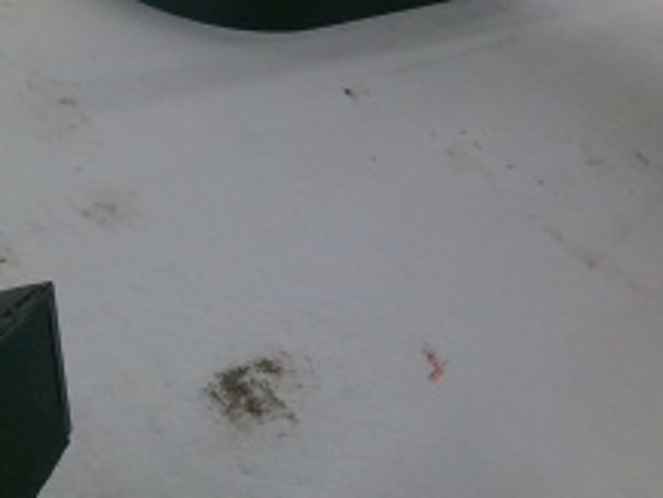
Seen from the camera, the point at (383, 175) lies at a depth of 0.25 m.
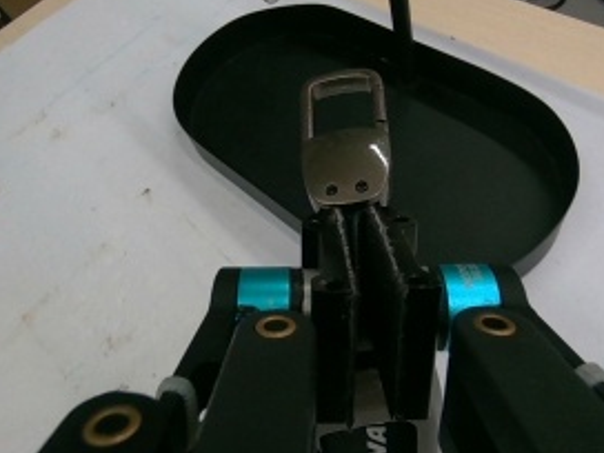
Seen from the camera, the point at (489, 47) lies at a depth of 0.38 m.
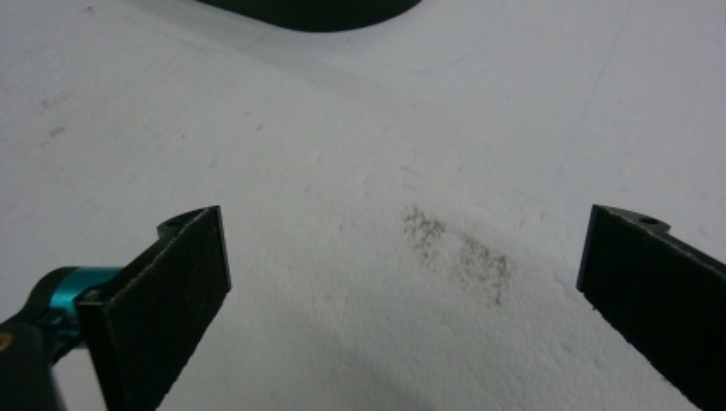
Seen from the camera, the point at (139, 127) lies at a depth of 0.21 m.
